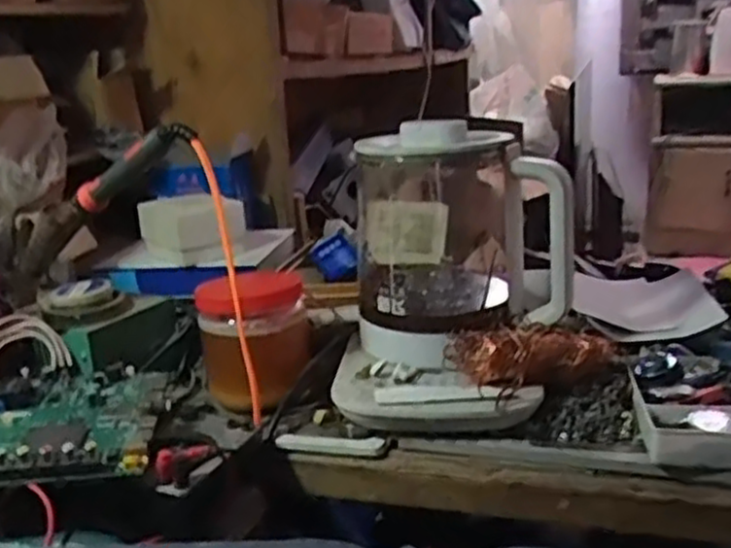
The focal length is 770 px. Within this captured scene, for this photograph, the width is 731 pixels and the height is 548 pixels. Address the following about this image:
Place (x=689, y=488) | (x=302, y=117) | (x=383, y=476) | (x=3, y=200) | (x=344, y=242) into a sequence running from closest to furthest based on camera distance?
(x=689, y=488) < (x=383, y=476) < (x=3, y=200) < (x=344, y=242) < (x=302, y=117)

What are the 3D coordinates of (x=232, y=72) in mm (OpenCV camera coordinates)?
(-189, -287, 1096)

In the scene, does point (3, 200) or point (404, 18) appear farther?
point (404, 18)

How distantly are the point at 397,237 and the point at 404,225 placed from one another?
0.02 metres

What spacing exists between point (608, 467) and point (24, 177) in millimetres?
606

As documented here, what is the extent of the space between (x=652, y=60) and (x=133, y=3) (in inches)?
84.11

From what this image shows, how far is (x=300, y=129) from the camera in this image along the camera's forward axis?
1.88 meters

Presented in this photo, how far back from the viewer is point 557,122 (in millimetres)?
2125

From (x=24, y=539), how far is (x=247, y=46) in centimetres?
75.8

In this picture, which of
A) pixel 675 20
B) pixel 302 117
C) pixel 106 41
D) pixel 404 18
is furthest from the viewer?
pixel 675 20

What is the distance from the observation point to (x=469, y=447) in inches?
22.57

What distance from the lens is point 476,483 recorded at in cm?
56.0

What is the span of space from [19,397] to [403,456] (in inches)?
11.69

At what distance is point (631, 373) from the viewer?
0.61 metres

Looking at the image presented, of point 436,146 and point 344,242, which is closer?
point 436,146

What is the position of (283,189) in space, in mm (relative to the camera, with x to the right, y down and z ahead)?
(-124, -127, 1159)

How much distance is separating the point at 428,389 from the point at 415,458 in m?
0.06

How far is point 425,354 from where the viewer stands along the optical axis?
64.0 centimetres

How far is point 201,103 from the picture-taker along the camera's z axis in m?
1.14

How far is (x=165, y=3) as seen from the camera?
1073 mm

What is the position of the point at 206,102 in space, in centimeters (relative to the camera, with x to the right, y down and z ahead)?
(-23.5, -25.3, 113.6)

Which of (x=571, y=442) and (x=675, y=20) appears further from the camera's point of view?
(x=675, y=20)

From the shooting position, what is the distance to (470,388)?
0.59 m
